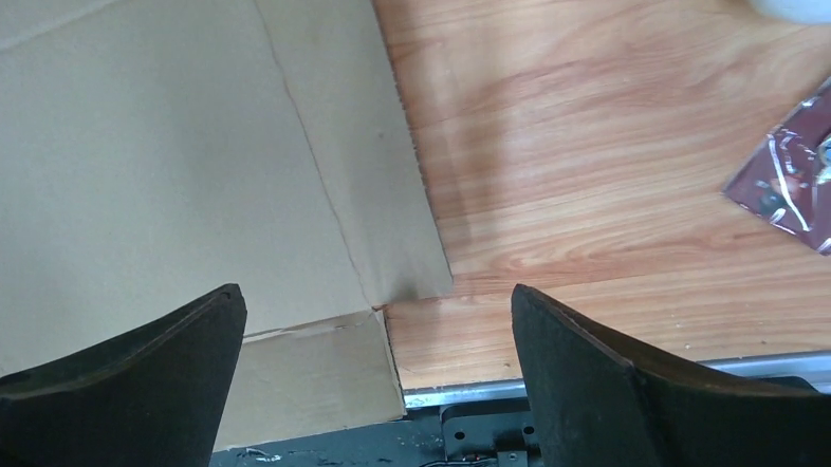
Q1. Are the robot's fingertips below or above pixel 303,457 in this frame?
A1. above

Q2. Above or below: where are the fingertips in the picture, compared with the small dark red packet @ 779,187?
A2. below

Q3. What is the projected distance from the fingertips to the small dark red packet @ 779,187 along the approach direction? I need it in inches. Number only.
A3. 2.8

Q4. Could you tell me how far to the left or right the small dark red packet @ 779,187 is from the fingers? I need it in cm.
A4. right by 19.0

